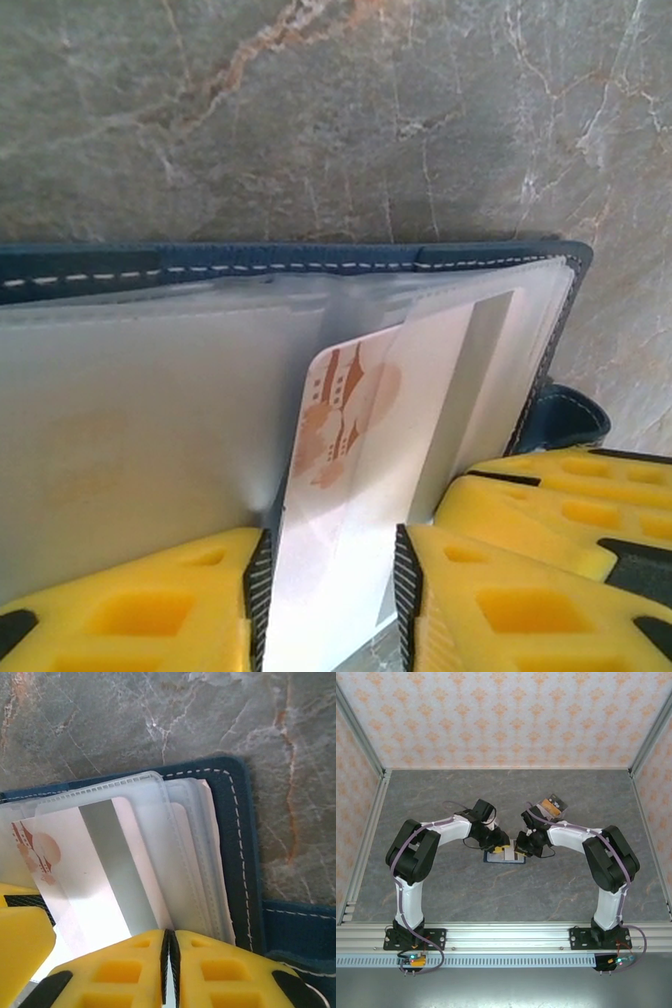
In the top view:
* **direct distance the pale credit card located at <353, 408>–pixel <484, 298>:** 3.6 centimeters
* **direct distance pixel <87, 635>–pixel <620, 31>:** 13.0 centimeters
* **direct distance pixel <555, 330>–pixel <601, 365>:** 4.5 centimeters
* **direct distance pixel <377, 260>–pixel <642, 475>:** 8.5 centimeters
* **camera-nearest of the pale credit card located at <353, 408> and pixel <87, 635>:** pixel <87, 635>
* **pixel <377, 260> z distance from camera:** 9.3 centimeters
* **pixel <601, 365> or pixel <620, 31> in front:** pixel <620, 31>
